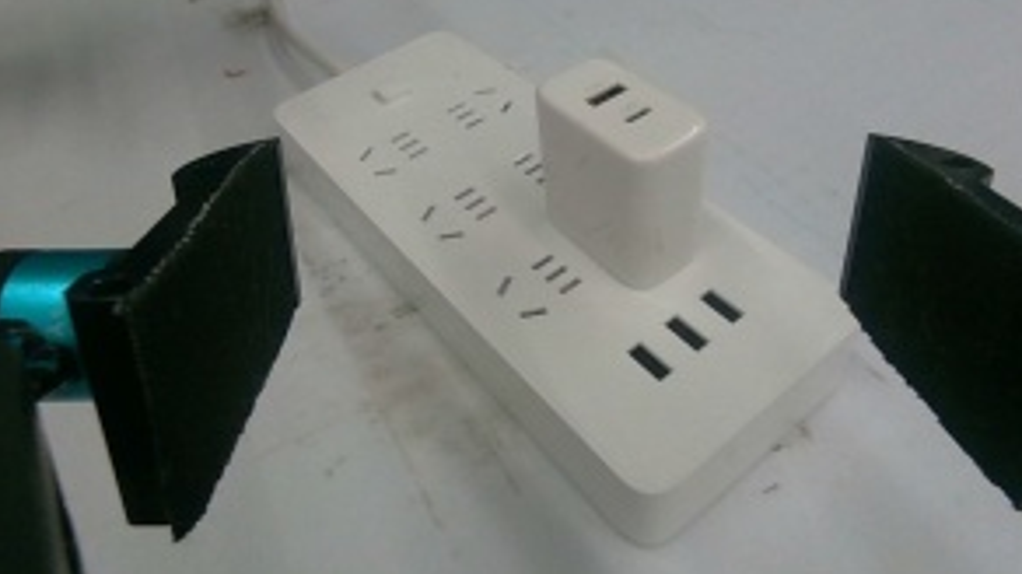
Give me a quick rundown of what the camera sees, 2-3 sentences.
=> A white power strip lies on a pale, smudged surface, with a white charger plugged into one of its outlets. Two black gripper fingers come in from the left and right edges, and there's a teal part behind the left one.
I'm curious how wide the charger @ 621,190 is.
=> Around 4.5 cm across.
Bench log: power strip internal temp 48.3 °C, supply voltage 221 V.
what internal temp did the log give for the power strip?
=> The log gives 48.3 °C for its internal temp.
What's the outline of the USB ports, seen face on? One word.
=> Rectangular
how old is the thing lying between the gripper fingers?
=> Can't tell its age from the photo.
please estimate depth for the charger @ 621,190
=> It's about 20.0 cm away.
